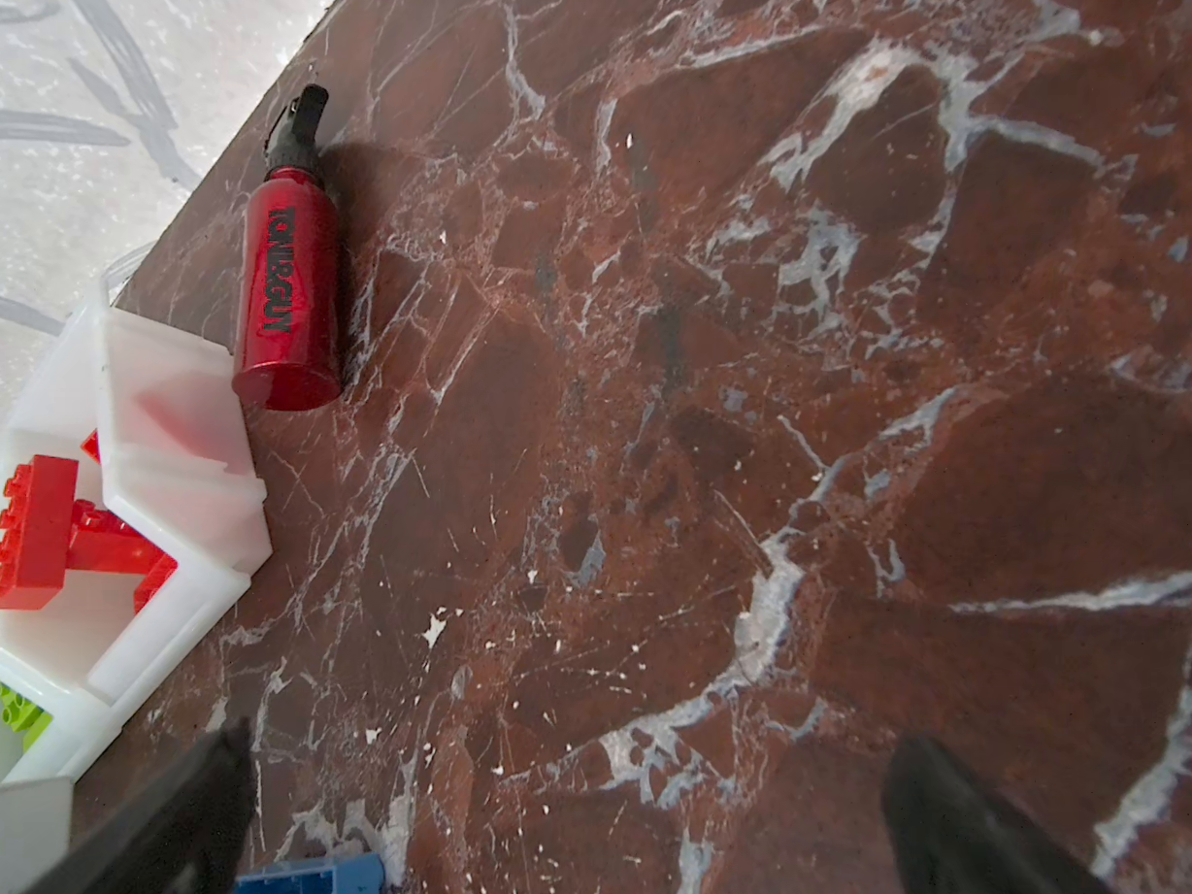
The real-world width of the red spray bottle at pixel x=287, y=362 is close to 4 centimetres.
